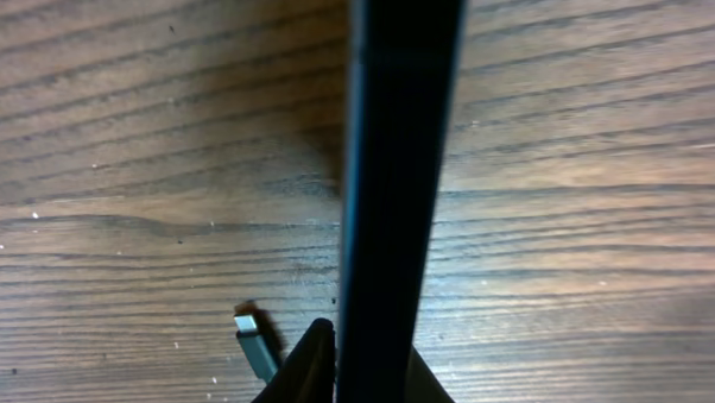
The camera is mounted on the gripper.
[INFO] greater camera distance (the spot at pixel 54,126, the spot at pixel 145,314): the spot at pixel 145,314
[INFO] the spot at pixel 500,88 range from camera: 10 centimetres
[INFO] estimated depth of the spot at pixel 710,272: 13 centimetres
